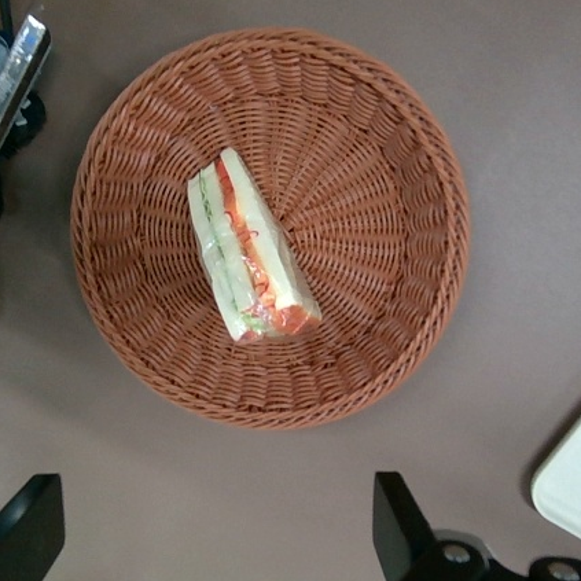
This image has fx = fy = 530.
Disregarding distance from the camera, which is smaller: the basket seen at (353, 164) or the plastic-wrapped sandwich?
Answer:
plastic-wrapped sandwich
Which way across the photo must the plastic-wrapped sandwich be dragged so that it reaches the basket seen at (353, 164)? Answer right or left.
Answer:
right
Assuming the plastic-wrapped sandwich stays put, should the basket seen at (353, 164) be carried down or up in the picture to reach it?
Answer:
down
